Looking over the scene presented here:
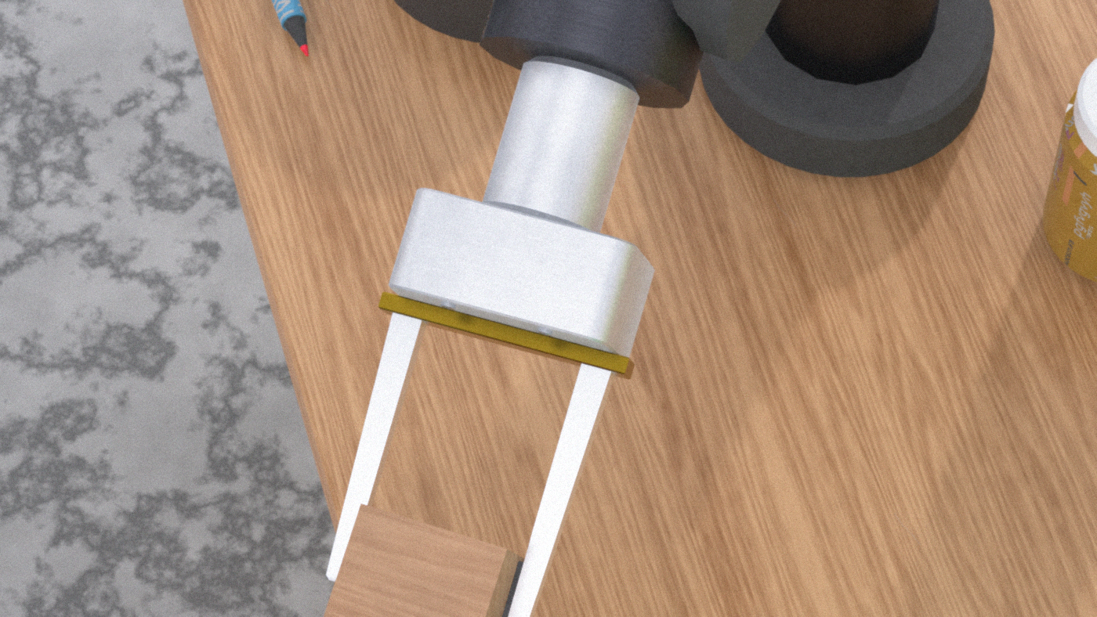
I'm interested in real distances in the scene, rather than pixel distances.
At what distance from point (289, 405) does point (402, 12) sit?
0.681 meters

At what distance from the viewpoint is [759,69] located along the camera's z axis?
1.498 meters

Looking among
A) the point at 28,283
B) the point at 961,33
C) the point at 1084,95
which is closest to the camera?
the point at 1084,95

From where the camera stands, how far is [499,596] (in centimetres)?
115.5

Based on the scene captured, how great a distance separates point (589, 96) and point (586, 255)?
5.6 centimetres

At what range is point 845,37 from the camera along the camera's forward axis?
4.817ft

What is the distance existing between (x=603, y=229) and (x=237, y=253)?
2.628 feet

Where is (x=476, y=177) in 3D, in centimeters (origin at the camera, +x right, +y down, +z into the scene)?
(-3.1, -5.6, 150.8)

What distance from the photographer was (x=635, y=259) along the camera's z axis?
3.815 ft

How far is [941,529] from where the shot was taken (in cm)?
141.8

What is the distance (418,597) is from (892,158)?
428mm

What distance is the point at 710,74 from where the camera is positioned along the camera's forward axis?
1514 mm

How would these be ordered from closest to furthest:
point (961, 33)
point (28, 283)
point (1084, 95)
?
point (1084, 95) → point (961, 33) → point (28, 283)

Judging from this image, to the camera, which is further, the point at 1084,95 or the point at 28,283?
the point at 28,283

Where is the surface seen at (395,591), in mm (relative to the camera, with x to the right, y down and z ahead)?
(-50, 92, 1149)

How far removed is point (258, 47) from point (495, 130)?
0.371 feet

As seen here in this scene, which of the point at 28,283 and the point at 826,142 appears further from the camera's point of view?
the point at 28,283

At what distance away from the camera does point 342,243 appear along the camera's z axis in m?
1.489

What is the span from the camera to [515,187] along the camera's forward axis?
3.845 ft

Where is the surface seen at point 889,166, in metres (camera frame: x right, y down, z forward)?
(0.145, -0.061, 1.503)

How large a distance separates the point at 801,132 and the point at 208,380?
2.632ft

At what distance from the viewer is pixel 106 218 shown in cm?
227.7

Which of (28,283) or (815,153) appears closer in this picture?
(815,153)
